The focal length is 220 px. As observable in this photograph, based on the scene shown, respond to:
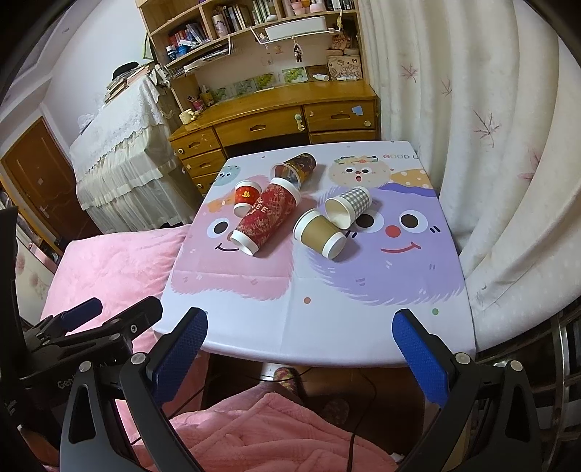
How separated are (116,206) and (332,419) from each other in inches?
86.82

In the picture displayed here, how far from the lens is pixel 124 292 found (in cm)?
70.0

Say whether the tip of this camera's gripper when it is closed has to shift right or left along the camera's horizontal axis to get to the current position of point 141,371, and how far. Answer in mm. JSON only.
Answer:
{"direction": "left", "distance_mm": 60}

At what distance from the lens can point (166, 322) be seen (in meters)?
0.436

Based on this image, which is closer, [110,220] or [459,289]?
[459,289]

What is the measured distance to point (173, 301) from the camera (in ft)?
1.536

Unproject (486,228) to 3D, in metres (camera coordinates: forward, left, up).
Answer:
(0.268, -0.305, 0.035)

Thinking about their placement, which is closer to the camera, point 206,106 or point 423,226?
point 423,226

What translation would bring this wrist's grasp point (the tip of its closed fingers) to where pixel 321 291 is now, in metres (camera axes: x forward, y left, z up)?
(0.283, -0.038, -0.042)

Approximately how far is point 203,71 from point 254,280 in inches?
66.64

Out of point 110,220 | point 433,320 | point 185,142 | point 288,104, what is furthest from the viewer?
point 110,220

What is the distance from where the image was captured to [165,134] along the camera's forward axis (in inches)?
46.14

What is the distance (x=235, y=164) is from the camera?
771mm

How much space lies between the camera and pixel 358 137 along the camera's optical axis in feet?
3.361

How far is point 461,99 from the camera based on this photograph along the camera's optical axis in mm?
243

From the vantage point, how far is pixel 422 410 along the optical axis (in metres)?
0.675

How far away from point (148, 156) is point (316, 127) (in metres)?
1.077

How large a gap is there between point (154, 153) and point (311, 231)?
136.3cm

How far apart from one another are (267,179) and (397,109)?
0.509 m

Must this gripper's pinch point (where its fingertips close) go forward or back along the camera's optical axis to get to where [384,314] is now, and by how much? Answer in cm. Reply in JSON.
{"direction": "forward", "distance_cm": 23.0}

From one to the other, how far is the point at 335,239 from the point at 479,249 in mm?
272

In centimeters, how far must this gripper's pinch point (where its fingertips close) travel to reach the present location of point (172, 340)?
7.6

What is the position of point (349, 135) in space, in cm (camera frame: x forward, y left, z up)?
(102.6, -25.5, 58.7)

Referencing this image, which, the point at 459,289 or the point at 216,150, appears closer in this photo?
the point at 459,289

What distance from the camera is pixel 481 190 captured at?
0.322 m

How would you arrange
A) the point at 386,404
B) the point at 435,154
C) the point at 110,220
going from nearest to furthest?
the point at 435,154
the point at 386,404
the point at 110,220

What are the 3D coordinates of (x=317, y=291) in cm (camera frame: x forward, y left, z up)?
(41.4, -3.3, -7.9)
